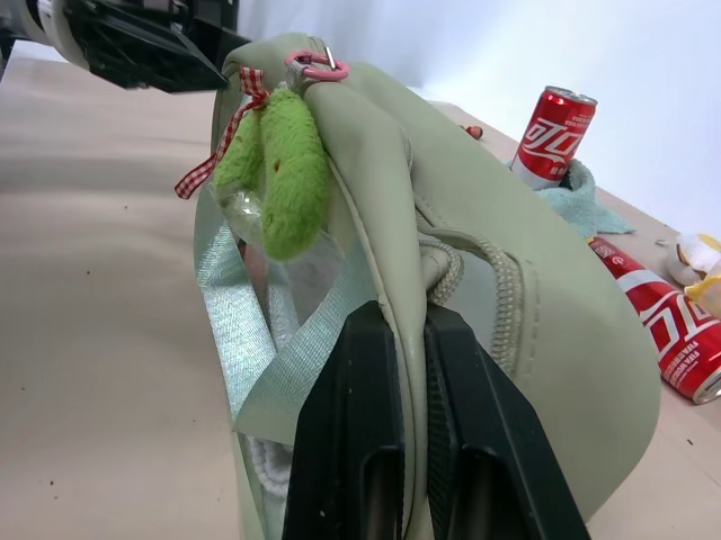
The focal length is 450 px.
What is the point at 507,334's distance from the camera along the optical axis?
0.299 feet

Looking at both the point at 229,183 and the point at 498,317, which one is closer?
the point at 498,317

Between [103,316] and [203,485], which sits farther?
[103,316]

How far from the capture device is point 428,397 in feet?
0.24

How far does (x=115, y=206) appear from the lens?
1.193 feet

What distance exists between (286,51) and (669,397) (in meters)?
0.33

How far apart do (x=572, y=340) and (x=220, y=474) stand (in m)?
0.17

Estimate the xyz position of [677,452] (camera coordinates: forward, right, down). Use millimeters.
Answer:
(262, 192, 109)

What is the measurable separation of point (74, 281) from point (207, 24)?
0.585 feet

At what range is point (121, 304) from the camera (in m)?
0.27

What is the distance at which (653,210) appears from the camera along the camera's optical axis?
63.1 cm

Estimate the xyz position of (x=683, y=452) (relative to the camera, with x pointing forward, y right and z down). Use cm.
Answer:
(26.3, 19.7, 11.0)

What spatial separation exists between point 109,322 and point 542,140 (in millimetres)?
421

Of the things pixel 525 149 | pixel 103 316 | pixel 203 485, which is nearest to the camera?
pixel 203 485

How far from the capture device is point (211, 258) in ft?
0.78

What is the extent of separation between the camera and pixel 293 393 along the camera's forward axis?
123mm

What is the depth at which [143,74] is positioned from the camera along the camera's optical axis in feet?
0.71

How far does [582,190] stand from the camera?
448 mm

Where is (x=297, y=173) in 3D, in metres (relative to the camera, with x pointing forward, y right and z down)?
(0.119, -0.015, -0.026)

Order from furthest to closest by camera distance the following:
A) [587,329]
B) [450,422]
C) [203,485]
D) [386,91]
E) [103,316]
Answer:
[103,316] > [203,485] > [386,91] > [587,329] > [450,422]

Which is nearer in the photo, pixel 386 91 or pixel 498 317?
pixel 498 317

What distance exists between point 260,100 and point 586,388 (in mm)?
131

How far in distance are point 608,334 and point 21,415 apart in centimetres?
23.9
